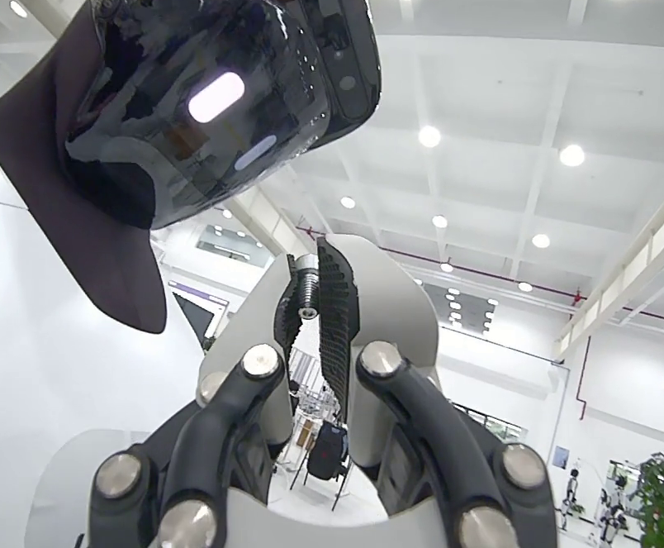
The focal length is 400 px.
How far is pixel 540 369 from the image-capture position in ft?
22.506

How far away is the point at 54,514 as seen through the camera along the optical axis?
16.0cm

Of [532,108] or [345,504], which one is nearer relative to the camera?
[345,504]

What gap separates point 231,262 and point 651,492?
264.09 inches

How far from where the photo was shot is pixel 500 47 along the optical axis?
430.2 centimetres

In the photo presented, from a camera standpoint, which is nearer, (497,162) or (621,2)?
(621,2)

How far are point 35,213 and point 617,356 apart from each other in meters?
8.338

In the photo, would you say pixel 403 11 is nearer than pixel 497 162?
Yes

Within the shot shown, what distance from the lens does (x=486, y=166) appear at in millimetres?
5791

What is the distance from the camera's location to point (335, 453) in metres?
4.048

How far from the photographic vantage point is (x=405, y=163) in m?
6.313

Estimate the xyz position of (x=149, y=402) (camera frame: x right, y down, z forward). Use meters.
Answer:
(-0.101, 0.070, 0.220)

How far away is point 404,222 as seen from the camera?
7.568 metres

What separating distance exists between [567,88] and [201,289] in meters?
6.475

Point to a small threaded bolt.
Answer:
(307, 288)

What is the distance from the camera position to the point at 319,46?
0.256 metres

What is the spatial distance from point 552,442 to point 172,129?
25.187 ft

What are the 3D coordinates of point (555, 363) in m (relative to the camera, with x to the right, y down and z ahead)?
(3.889, 1.592, 6.841)
